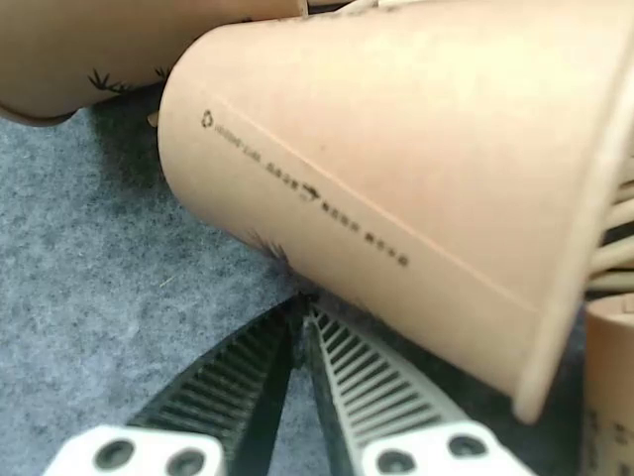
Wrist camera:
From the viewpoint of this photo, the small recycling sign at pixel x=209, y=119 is 3.6 in away.
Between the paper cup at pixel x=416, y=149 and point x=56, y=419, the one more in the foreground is the paper cup at pixel x=416, y=149.
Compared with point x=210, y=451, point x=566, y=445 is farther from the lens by 1.9 in.
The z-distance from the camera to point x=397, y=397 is 3.5 in.
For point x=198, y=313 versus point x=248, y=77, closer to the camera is point x=248, y=77.
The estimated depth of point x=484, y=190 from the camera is 2.5 in.
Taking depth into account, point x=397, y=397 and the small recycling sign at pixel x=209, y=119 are 2.7 in apart.
